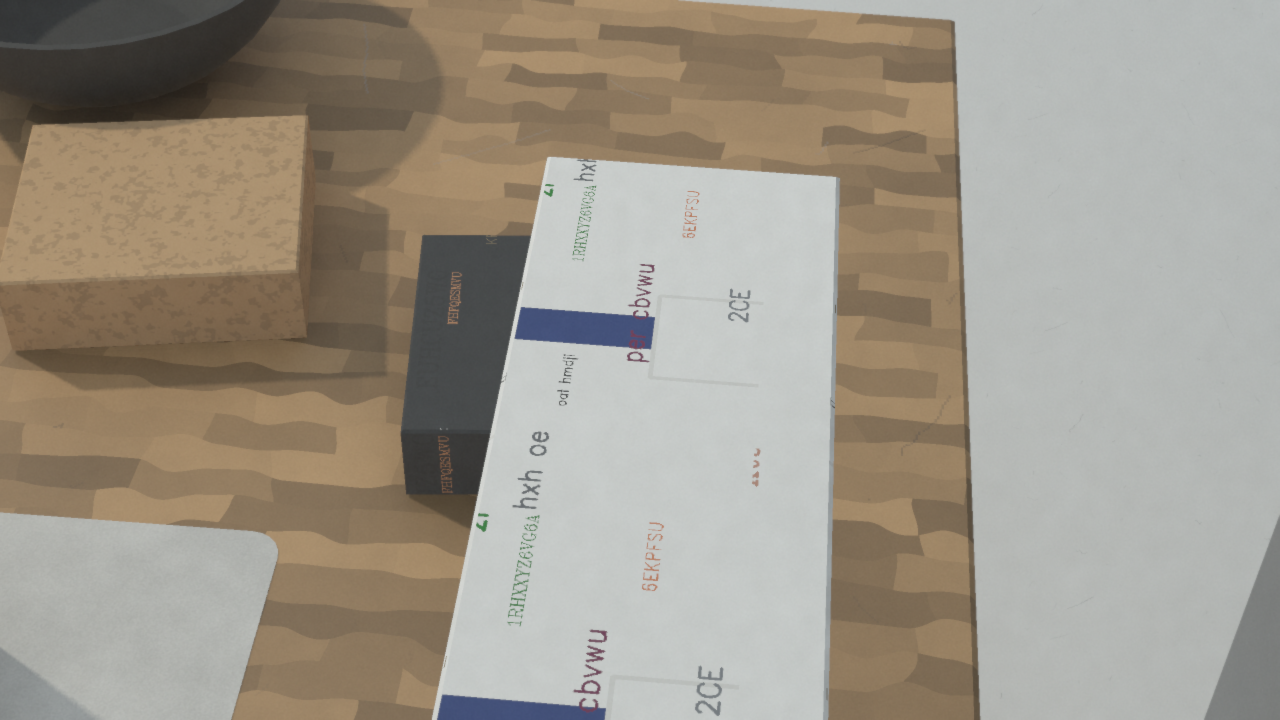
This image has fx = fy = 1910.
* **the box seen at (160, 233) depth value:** 0.609 m.
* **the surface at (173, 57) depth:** 0.661 m.
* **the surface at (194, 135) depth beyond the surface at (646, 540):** 0.346 m.
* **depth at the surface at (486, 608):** 0.290 m.
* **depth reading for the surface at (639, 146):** 0.695 m.
